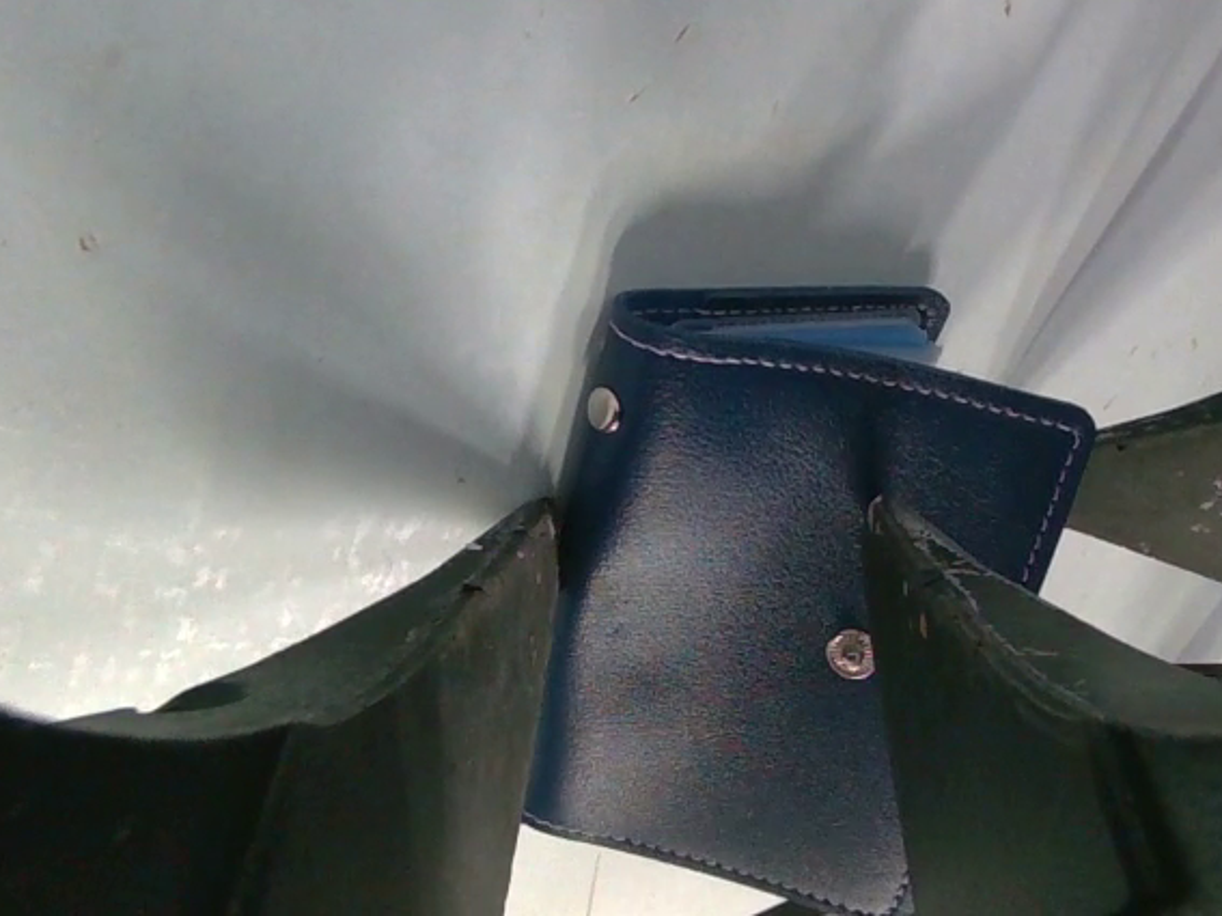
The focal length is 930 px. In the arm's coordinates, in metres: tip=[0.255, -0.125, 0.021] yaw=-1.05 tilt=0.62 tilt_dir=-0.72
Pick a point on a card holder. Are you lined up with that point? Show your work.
Card holder: at (755, 425)
Spot straight below the gripper: (703, 518)
Error right in the image ≈ 0.008 m
Error up in the image ≈ 0.018 m
Image right, in the arm's axes = (cos(yaw), sin(yaw)) = (cos(-1.05), sin(-1.05)) = (0.498, -0.867)
Image up, in the arm's axes = (-sin(yaw), cos(yaw)) = (0.867, 0.498)
Move = error right × image right + error up × image up = 0.008 × (0.498, -0.867) + 0.018 × (0.867, 0.498) = (0.020, 0.002) m
Goal = tip + move = (0.255, -0.125) + (0.020, 0.002) = (0.275, -0.123) m
Distance to move = √(0.020² + 0.002²) = 0.02010 m
Lined up (within 0.02 m)? 0.02010 ≥ 0.02, so no
